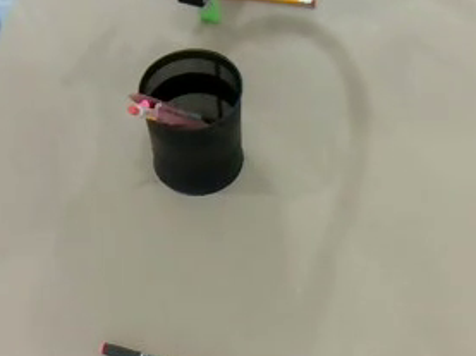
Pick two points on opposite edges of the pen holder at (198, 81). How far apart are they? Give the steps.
True size ≈ 12.3 cm
Edge pixels: (189, 50), (193, 193)
Size in pixels = sqrt((193 - 189)^2 + (193 - 50)^2) = 143 px
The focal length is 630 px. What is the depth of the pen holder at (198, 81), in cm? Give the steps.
Depth = focal length * true size / size in pixels = 630 * 12.3 / 143 = 54.2 cm
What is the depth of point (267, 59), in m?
0.61
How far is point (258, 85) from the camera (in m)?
0.60
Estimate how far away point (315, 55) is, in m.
0.61
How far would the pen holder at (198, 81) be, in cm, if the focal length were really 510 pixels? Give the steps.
Depth = focal length * true size / size in pixels = 510 * 12.3 / 143 = 43.9 cm
